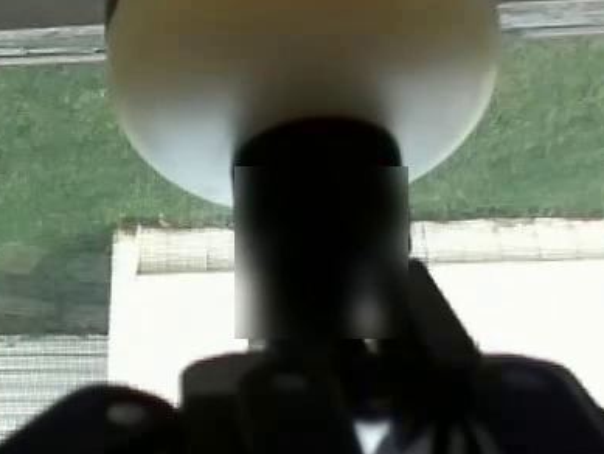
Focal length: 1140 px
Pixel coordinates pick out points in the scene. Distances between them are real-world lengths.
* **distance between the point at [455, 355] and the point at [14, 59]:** 13 in.
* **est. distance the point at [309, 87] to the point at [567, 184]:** 11 in.
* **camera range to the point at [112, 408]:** 5 in.
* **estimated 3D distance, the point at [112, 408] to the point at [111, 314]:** 11 in.
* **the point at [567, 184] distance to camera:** 17 in.
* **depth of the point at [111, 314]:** 16 in.
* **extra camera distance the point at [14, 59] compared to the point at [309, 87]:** 10 in.
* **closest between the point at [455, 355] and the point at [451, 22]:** The point at [455, 355].
